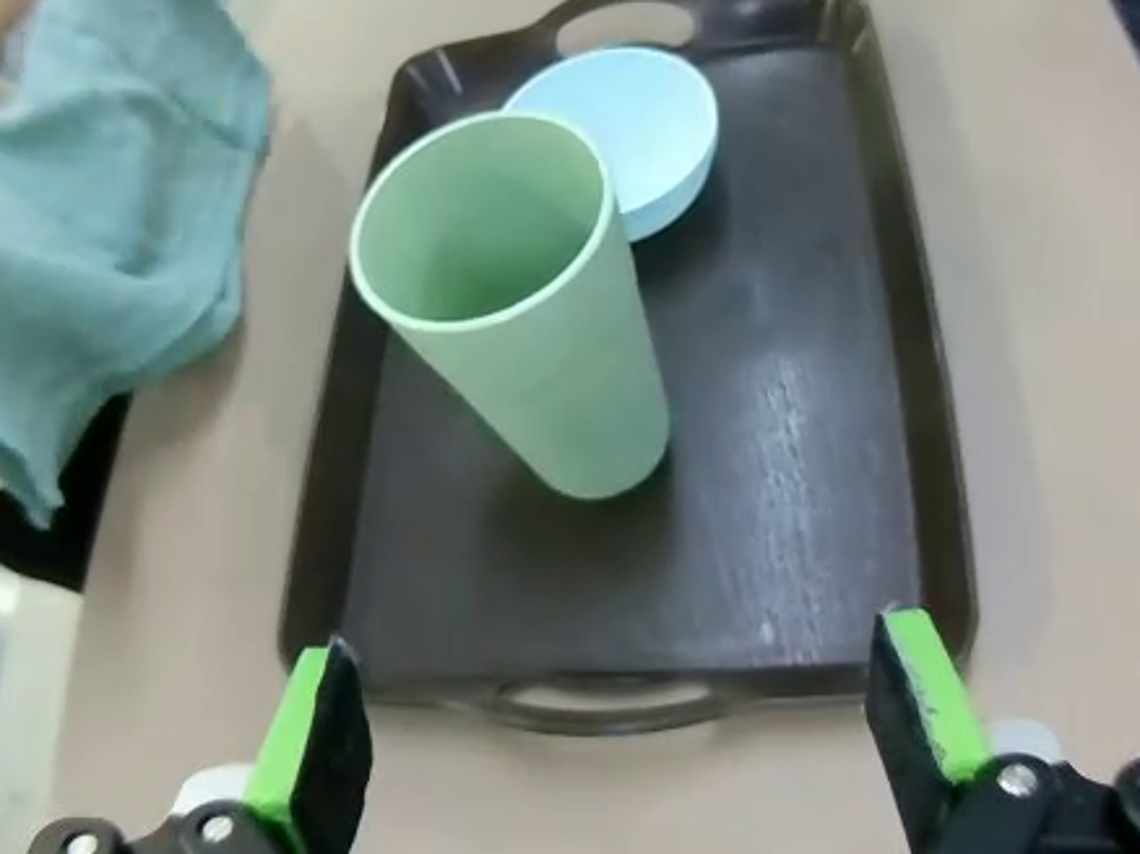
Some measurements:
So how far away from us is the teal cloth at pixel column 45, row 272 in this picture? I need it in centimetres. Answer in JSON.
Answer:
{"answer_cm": 42.6}
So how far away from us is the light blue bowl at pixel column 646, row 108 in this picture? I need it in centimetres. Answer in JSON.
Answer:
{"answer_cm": 45.0}
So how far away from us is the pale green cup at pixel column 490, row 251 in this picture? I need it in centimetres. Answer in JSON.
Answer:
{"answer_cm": 35.6}
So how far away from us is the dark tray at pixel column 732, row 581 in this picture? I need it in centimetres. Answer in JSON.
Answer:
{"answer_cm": 37.2}
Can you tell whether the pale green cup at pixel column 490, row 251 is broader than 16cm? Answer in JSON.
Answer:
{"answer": false}
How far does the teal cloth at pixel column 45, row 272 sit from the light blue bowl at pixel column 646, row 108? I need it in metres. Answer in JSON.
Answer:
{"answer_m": 0.309}
